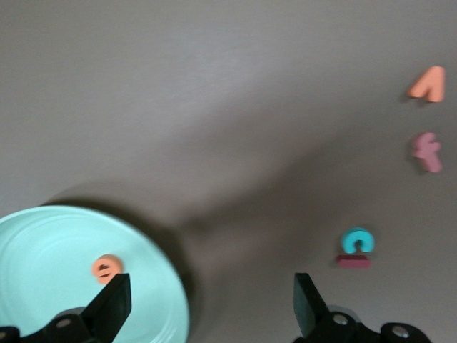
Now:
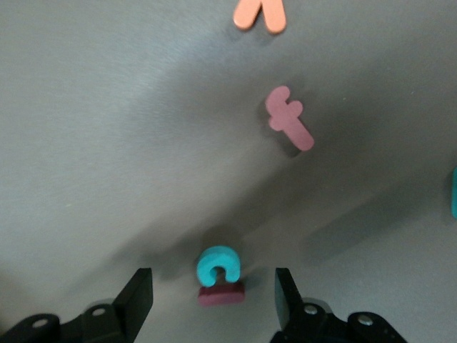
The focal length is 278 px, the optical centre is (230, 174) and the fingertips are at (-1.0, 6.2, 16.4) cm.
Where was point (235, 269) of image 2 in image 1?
[370, 243]
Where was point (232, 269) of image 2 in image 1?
[368, 243]
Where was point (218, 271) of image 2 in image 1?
[356, 244]
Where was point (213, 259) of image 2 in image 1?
[356, 235]
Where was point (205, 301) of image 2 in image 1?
[343, 264]
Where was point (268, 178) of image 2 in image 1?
[402, 186]
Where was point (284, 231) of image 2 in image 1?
[404, 222]
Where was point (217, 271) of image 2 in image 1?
[356, 243]
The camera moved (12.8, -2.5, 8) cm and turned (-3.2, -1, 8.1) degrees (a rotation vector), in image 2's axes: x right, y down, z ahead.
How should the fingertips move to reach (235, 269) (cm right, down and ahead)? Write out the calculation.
In image 1: (370, 243)
Lens distortion: small
Without the rotation = (370, 243) rotated by (3.2, 1, -8.1) degrees = (382, 207)
Parallax in x = 382 - 235 = 147 px
Pixels from centre = 382 - 230 = 152 px
Depth = (focal length * move right - pixels from centre * move ahead) / parallax = (278 * 12.8 - 152 * 8) / 147 = (3558.4 - 1216) / 147 = 2342.4 / 147 = 15.9 cm
Right of the camera = (x - centre x) * depth / focal length = (235 - 230) * 15.9 / 278 = 0.3 cm
Down from the camera = (y - centre y) * depth / focal length = (269 - 174) * 15.9 / 278 = 5.4 cm
Offset = (right, down, depth) - fingertips = (0.3, 5.4, 15.9) - (-1.0, 6.2, 16.4) = (1.3, -0.8, -0.5) cm
Would closing now pinch that exact spot? yes
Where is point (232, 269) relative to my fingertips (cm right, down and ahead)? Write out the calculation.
In image 1: (368, 243)
Lens distortion: small
Without the rotation = (368, 243) rotated by (3.2, 1, -8.1) degrees = (380, 207)
Parallax in x = 380 - 232 = 148 px
Pixels from centre = 380 - 230 = 150 px
Depth = (focal length * move right - pixels from centre * move ahead) / parallax = (278 * 12.8 - 150 * 8) / 148 = (3558.4 - 1200) / 148 = 2358.4 / 148 = 15.9 cm
Right of the camera = (x - centre x) * depth / focal length = (232 - 230) * 15.9 / 278 = 0.1 cm
Down from the camera = (y - centre y) * depth / focal length = (269 - 174) * 15.9 / 278 = 5.4 cm
Offset = (right, down, depth) - fingertips = (0.1, 5.4, 15.9) - (-1.0, 6.2, 16.4) = (1.1, -0.8, -0.5) cm
Would closing now pinch that exact spot? yes
